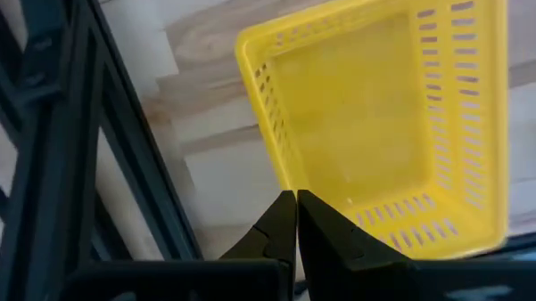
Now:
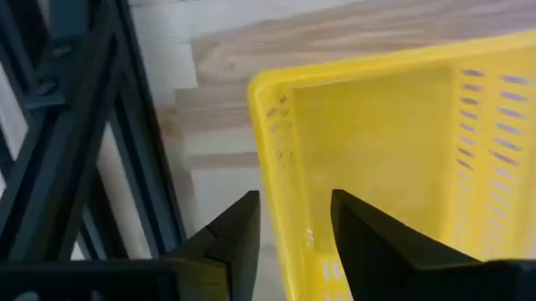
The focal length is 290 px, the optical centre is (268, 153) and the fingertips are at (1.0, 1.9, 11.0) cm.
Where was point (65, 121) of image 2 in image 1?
[61, 110]
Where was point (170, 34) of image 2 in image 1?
[144, 24]
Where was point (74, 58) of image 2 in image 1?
[57, 48]
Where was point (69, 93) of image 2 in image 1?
[60, 80]
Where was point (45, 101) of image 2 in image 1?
[37, 91]
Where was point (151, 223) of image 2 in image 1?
[155, 218]
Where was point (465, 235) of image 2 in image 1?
[449, 183]
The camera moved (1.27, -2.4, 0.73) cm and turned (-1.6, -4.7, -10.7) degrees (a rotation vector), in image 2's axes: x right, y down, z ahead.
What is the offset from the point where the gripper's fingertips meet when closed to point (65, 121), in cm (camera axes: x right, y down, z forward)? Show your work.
In image 1: (61, 110)
Lens distortion: small
With the camera's turn undone = (61, 110) rotated by (1.6, 4.7, 10.7) degrees = (105, 70)
Shift in y = 70 - 121 = -51 px
Pixels from centre = 70 - 153 = -83 px
Depth = (focal length · move down - pixels from centre · move ahead) / shift = (290 · (-2.4) - (-83) · 0.73) / (-51) = (-696 - (-60.59)) / (-51) = -635.41 / (-51) = 12.5 cm
Right of the camera ≈ -8.9 cm
Down from the camera ≈ -1.4 cm
Offset = (right, down, depth) - fingertips = (-8.9, -1.4, 12.5) - (1.0, 1.9, 11.0) = (-9.9, -3.3, 1.5) cm
Would closing now pinch that exact spot? no
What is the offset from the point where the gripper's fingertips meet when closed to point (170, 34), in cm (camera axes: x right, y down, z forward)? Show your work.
In image 1: (144, 24)
Lens distortion: small
With the camera's turn undone = (144, 24) rotated by (1.6, 4.7, 10.7) degrees = (196, 0)
Shift in y = 0 - 34 = -34 px
Pixels from centre = 0 - 153 = -153 px
Depth = (focal length · move down - pixels from centre · move ahead) / shift = (290 · (-2.4) - (-153) · 0.73) / (-34) = (-696 - (-111.69)) / (-34) = -584.31 / (-34) = 17.2 cm
Right of the camera ≈ -5.9 cm
Down from the camera ≈ -7.2 cm
Offset = (right, down, depth) - fingertips = (-5.9, -7.2, 17.2) - (1.0, 1.9, 11.0) = (-6.9, -9.1, 6.2) cm
Would closing now pinch that exact spot? no
